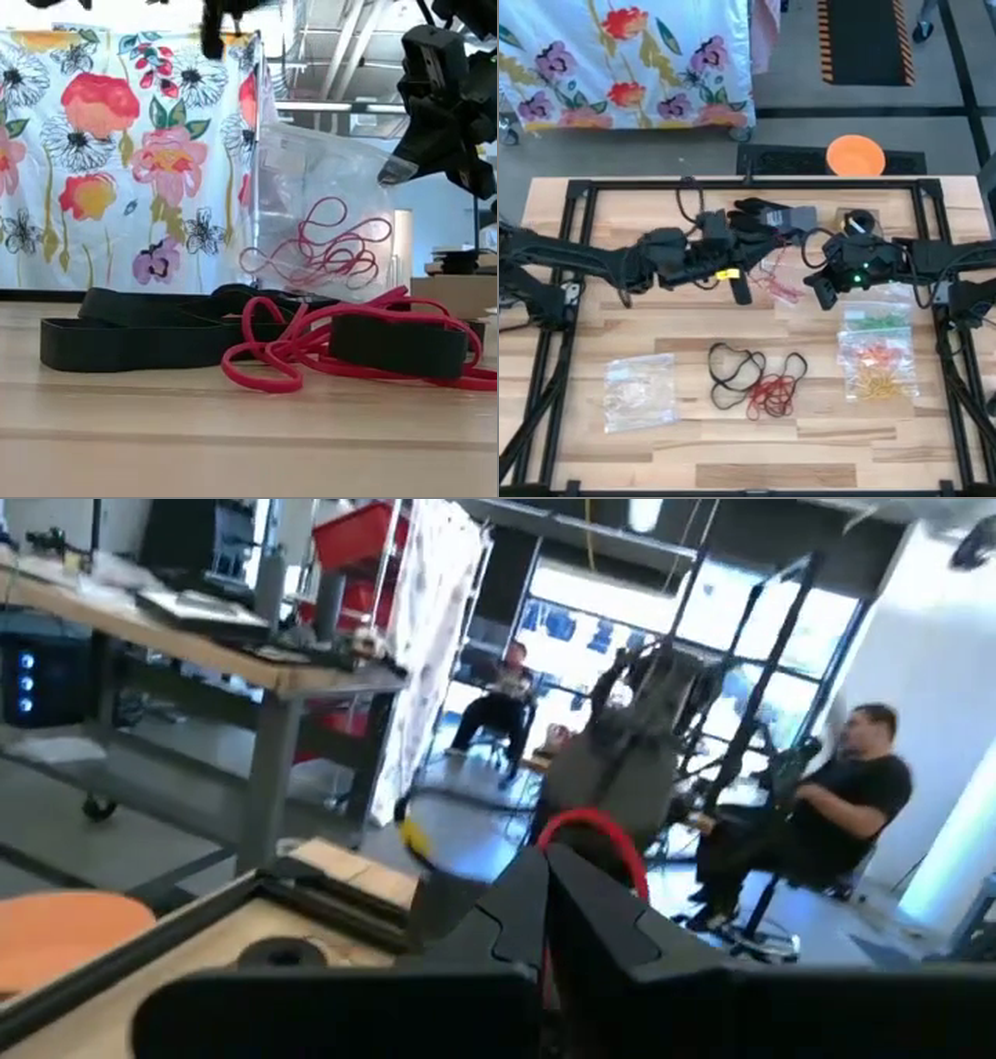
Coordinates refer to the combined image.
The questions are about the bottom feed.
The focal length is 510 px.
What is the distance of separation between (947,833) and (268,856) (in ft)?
14.92

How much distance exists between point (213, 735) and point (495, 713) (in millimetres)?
2042

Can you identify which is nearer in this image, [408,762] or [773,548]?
[408,762]

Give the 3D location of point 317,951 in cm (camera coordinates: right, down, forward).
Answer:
(-15.3, 14.0, 42.0)

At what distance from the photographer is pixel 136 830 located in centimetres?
213.3

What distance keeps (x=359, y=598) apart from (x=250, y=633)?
139.6cm

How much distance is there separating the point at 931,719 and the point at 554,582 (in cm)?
302.0

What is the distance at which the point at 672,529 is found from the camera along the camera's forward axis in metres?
4.00

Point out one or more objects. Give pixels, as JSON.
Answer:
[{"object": "thin red rubber band", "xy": [599, 835]}]

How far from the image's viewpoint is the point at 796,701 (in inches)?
133.63

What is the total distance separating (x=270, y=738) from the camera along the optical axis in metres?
1.17

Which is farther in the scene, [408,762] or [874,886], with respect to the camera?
[874,886]

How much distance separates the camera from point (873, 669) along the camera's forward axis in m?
3.69

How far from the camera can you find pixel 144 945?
0.46 meters

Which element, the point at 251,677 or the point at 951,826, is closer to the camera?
the point at 251,677

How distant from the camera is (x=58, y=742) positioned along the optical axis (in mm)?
1775

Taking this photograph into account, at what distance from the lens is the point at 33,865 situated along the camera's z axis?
175.0 cm

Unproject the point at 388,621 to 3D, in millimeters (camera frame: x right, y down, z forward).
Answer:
(-572, -821, 2546)
